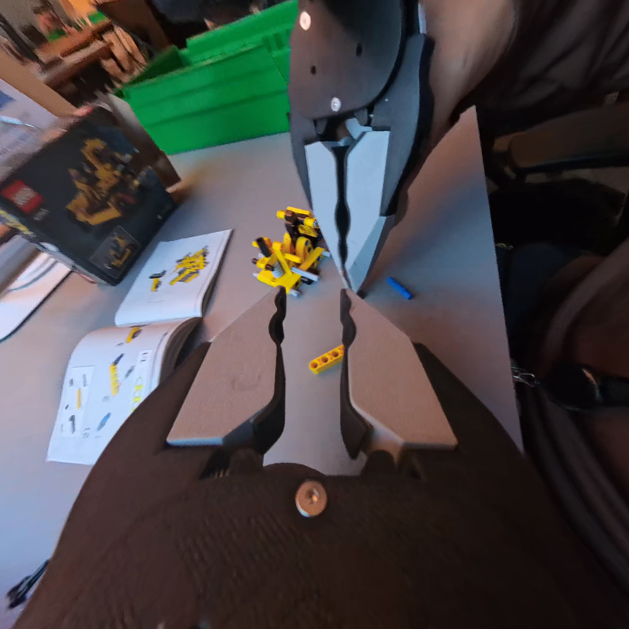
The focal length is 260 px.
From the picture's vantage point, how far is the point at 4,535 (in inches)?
7.08

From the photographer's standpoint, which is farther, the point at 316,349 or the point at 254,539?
the point at 316,349

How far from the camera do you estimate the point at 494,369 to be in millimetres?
155

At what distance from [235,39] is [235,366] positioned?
66.5cm

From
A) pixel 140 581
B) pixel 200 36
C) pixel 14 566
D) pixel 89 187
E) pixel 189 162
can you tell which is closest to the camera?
pixel 140 581

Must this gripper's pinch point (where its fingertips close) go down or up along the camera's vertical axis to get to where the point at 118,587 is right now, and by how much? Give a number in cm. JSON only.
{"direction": "down", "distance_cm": 5.6}

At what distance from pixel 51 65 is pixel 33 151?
2.169 metres

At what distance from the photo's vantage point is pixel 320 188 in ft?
0.571

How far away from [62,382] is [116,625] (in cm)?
29.4

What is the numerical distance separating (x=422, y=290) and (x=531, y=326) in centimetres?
17.7

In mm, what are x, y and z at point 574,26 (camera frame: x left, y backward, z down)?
(-161, -163, -179)

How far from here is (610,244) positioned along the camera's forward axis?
0.588m

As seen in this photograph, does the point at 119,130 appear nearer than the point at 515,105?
No

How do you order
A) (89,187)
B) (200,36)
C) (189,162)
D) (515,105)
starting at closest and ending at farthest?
1. (515,105)
2. (89,187)
3. (189,162)
4. (200,36)

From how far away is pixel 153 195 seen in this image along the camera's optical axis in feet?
1.095

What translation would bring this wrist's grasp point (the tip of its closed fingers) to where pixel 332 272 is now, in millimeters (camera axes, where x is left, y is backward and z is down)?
(-16, -78, -22)

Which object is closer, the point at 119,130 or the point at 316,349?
the point at 316,349

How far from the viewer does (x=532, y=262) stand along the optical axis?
0.323 metres

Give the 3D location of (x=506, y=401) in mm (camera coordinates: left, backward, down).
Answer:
(-106, -145, 48)

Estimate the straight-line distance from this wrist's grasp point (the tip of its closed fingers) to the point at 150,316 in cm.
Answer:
18.9

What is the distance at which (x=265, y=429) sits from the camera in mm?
71

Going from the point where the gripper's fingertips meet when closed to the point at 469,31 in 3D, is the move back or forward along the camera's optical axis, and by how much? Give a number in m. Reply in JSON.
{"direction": "back", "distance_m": 0.022}

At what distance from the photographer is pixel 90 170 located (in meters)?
0.270

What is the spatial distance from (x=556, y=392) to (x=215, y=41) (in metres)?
0.733

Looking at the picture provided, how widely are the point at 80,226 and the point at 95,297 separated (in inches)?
3.20

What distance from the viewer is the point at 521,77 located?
185mm

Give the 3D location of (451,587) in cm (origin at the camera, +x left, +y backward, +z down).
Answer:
(-2.1, -4.0, 4.1)
